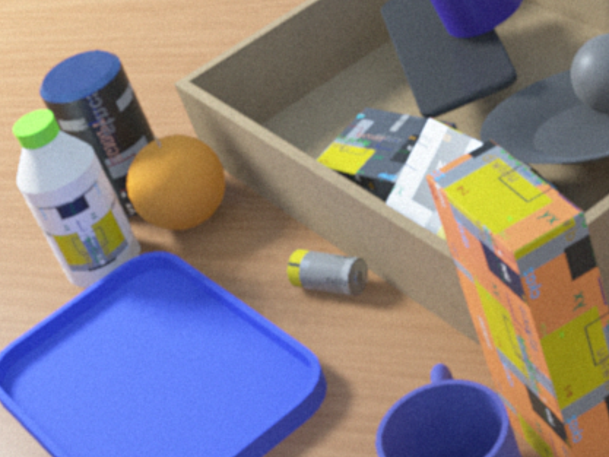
(1) The box at pixel (541,317) is how far from the camera? Give it in metres.
Solution: ~0.71 m
(2) Out of the spot at (222,133) and the spot at (159,415), which one is the farther away?
Solution: The spot at (222,133)
(3) Measure the straight-line distance from the box at pixel (541,317) to the spot at (159,415). Give it in metres.
Solution: ~0.33 m
(4) Need depth of the plate at pixel (580,129) from the camera. Give it in metres.
Solution: ~1.00 m
